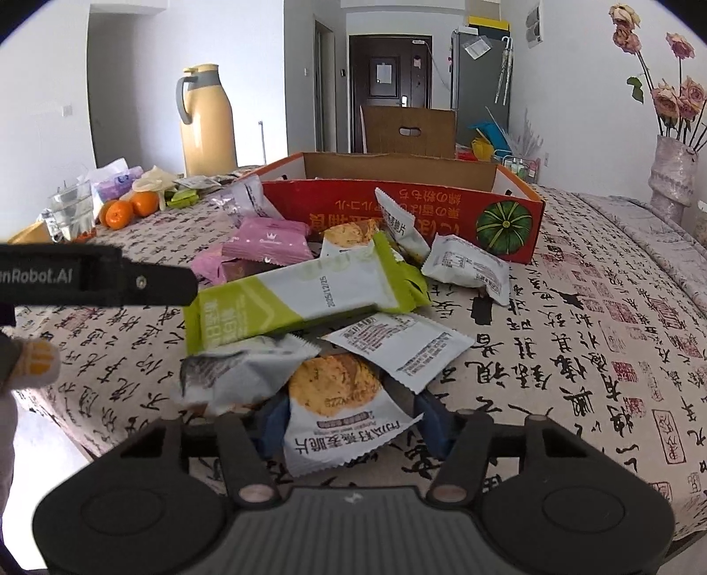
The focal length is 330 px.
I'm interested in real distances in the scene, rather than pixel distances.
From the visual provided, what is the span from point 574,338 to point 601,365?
3.3 centimetres

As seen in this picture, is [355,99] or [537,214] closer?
[537,214]

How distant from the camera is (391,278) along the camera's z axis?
8.15 inches

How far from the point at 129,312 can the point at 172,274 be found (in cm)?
16.7

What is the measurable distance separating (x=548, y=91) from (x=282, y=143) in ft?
7.147

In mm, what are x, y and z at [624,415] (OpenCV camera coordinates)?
(169, 60, 147)

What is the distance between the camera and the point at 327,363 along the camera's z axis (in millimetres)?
151

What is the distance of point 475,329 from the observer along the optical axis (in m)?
0.221

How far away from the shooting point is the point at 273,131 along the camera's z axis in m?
2.508

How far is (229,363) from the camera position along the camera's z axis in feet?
0.509

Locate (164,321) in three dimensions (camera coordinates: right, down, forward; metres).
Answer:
(-0.151, 0.002, 0.231)

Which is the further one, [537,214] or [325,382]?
[537,214]

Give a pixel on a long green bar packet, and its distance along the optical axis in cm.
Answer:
(301, 297), 19.9 cm

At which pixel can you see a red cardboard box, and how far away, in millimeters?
(336,210), 314 millimeters

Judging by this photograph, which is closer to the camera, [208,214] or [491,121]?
[208,214]

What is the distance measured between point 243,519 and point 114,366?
0.206 metres

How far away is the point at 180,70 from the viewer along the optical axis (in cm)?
218.3

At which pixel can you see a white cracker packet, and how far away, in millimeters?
(338, 412), 134 millimeters

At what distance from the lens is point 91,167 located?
180.4 centimetres

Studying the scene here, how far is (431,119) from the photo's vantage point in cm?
113.7
